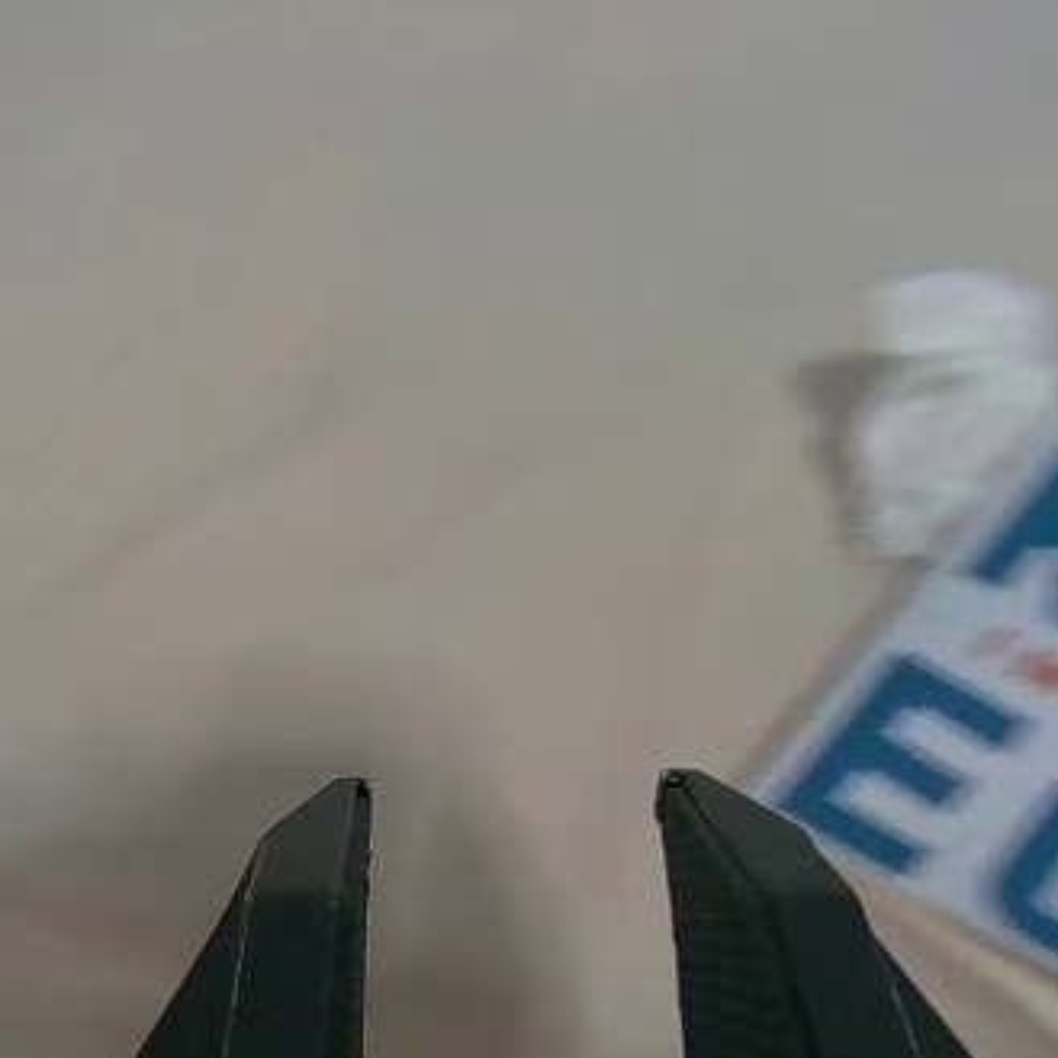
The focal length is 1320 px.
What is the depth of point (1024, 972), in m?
0.21
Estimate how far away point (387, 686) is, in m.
0.26
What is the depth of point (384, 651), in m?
0.26
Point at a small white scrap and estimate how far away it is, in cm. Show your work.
Pixel: (940, 426)
Edge pixels: (953, 274), (953, 529)
Size in pixels = 529 − 274 = 255 px
Actual size ≈ 4.8 cm
Depth = focal length × actual size / size in pixels = 1320 × 4.8 / 255 = 24.8 cm
